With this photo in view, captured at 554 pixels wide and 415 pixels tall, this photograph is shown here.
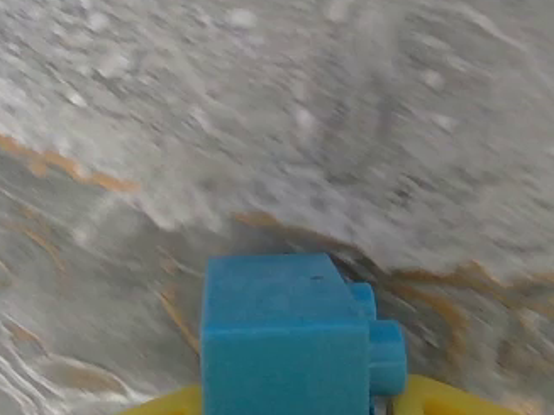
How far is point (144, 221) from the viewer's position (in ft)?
0.371

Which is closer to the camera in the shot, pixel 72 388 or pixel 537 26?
pixel 537 26

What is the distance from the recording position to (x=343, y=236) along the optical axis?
0.354ft

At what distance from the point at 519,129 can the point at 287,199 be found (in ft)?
0.125

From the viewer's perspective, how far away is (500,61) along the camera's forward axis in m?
0.099

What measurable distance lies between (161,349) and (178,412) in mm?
34

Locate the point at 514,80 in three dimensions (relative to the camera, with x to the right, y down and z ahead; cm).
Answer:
(3.6, -1.9, 9.9)

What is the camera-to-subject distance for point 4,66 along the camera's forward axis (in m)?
0.113

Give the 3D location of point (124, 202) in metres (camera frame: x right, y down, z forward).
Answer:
(-0.026, -0.001, 0.113)

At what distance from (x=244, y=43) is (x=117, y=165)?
30mm

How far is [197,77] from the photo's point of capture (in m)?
0.107

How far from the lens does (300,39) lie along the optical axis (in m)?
0.103

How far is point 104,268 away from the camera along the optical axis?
116 mm

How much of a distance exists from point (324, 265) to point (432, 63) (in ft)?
0.116

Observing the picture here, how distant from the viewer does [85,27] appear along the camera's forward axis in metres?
0.109

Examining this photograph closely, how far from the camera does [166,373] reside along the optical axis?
0.384 ft

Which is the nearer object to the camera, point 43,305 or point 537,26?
point 537,26

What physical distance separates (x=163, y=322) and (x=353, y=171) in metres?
0.042

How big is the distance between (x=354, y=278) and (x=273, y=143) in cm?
2.6

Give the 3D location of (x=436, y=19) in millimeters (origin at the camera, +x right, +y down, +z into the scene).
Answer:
(24, -29, 99)
